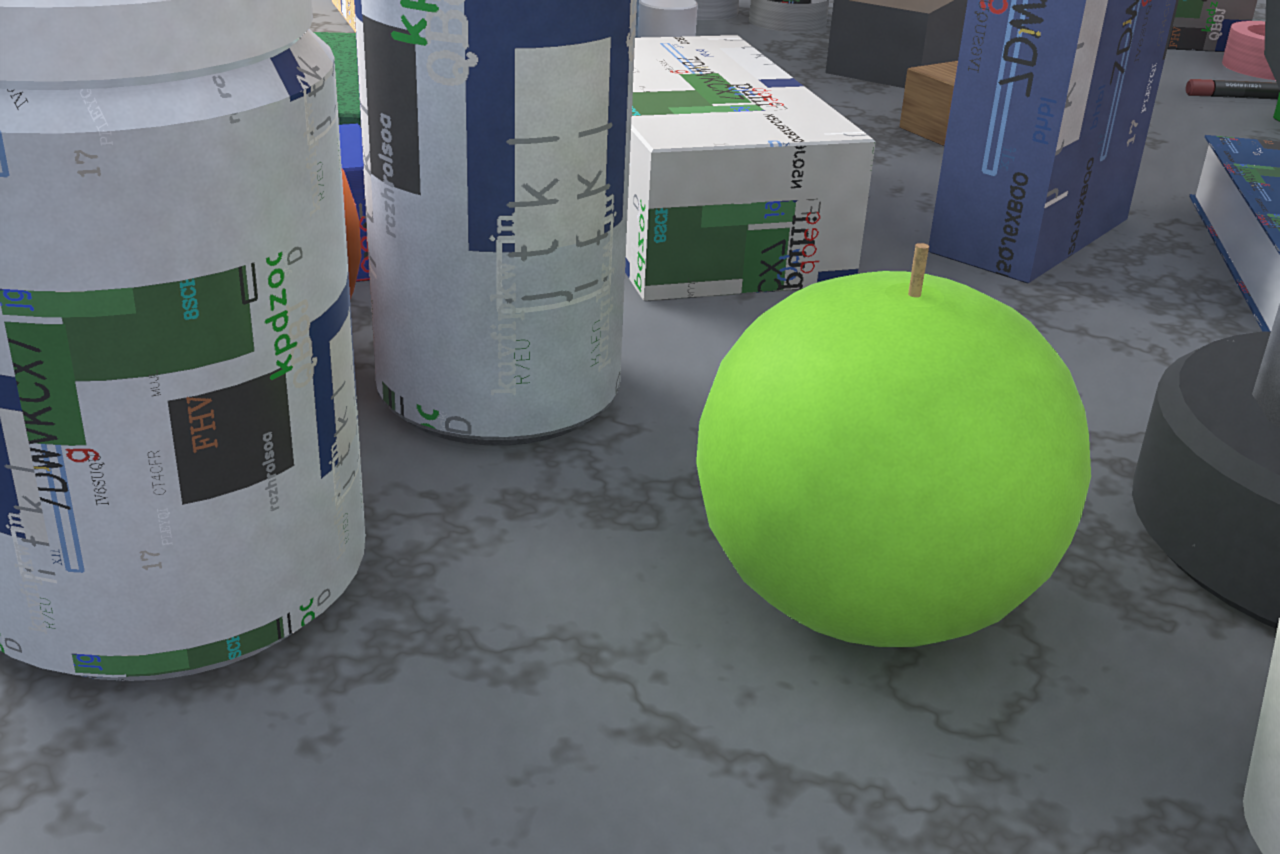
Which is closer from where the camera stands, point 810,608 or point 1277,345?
point 810,608

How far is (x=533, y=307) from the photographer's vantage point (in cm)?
33.1

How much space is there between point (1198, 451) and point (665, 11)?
0.437 m

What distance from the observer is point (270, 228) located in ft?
0.772

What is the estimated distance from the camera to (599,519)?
0.325 m

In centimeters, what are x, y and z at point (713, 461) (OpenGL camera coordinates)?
(1.4, -0.7, -27.1)

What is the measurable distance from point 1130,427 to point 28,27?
0.950ft

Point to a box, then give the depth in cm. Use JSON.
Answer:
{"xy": [737, 175], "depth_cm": 42.0}

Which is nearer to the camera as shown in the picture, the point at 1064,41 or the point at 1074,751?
the point at 1074,751

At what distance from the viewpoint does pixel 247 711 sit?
10.34 inches

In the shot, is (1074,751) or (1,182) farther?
(1074,751)

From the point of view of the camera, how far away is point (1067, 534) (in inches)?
10.44

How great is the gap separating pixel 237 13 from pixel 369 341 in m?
0.187

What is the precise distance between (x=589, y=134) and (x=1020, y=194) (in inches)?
7.45

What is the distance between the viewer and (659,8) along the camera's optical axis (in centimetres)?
67.1

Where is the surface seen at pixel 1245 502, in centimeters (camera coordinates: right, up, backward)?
(12.9, -1.6, -29.2)

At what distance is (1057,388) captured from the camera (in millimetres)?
260

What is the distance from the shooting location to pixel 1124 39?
0.449 metres
